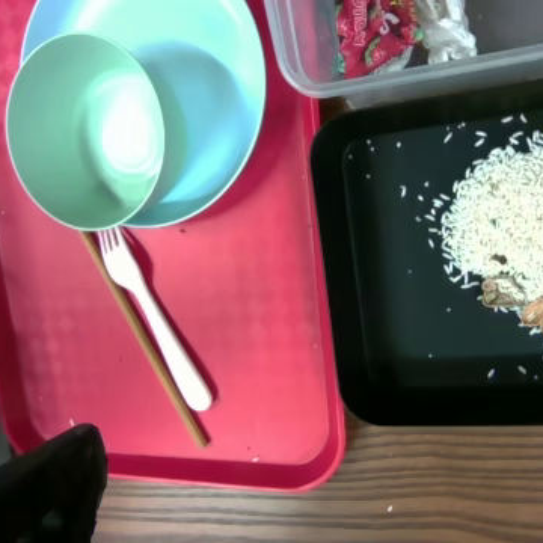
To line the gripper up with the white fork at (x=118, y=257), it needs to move 16cm to the left.
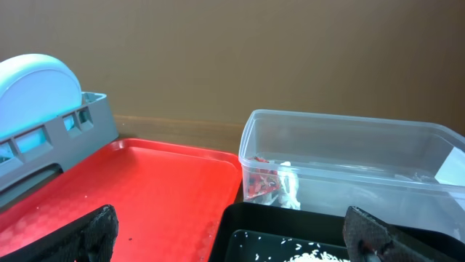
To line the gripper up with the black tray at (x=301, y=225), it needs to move 9cm to the right.
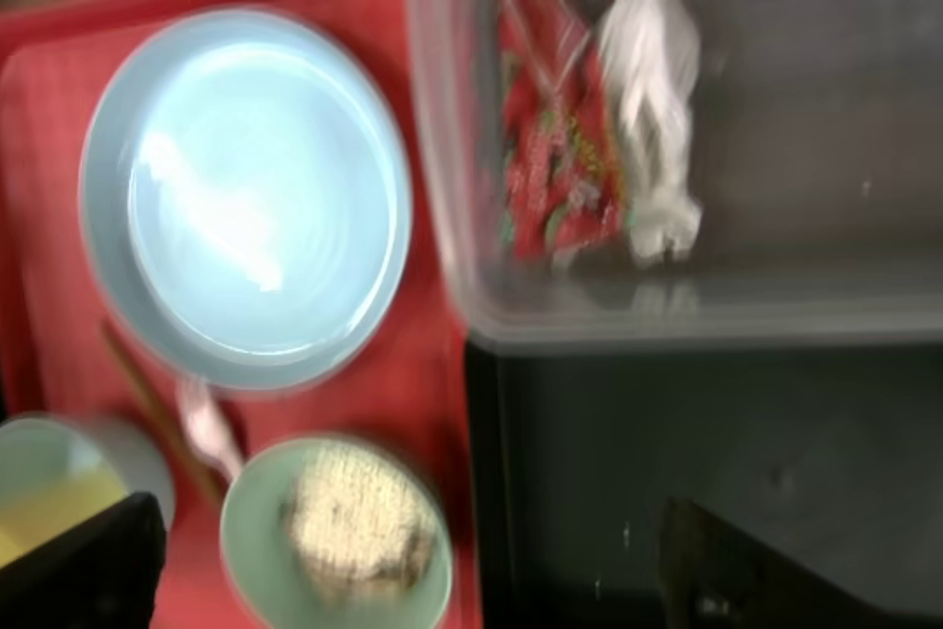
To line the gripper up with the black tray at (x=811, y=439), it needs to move 18cm to the right.
